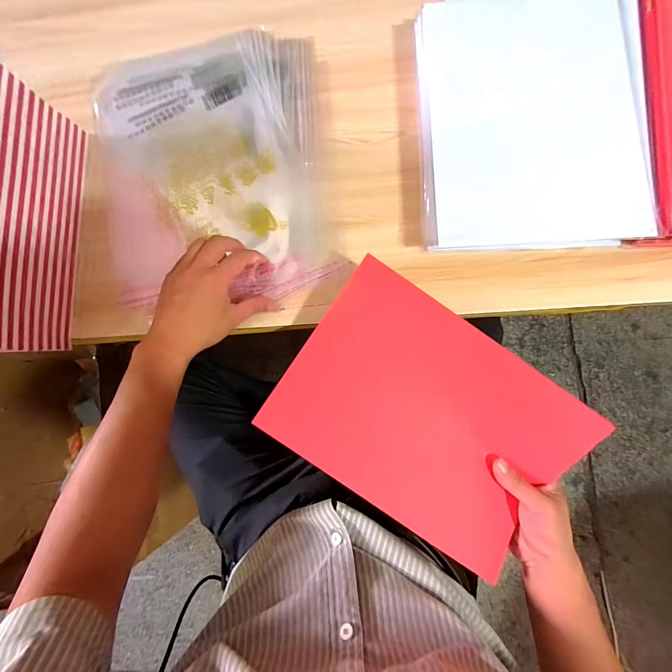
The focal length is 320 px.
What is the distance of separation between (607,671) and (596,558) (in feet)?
3.218

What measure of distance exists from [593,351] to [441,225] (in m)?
1.032

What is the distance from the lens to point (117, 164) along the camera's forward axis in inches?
16.59

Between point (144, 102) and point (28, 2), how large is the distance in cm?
39.1

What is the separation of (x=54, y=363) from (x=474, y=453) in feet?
3.777

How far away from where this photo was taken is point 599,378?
1076 mm

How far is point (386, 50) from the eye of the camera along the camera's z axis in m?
0.416

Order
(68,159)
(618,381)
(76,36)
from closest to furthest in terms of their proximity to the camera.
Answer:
(68,159)
(76,36)
(618,381)

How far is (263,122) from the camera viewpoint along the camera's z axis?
1.348 feet

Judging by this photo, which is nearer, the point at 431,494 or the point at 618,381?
the point at 431,494

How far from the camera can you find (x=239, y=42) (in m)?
0.430

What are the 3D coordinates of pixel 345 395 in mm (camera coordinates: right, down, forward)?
(10, 64, 348)

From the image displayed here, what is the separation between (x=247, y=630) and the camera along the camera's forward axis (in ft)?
0.924

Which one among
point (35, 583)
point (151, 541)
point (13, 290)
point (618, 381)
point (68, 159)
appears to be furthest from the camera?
point (618, 381)

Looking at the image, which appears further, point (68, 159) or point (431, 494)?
point (68, 159)

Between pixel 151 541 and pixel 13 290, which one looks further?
pixel 151 541

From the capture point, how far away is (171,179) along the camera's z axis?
412 mm

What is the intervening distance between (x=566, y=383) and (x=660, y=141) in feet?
3.061

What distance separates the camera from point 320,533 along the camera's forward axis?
13.68 inches

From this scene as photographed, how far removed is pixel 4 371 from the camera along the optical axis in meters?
0.829

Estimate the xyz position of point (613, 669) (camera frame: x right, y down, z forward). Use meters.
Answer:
(0.255, 0.307, 0.297)

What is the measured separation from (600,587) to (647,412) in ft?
1.861

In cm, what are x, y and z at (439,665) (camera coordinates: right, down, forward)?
(7.6, 24.3, 23.8)
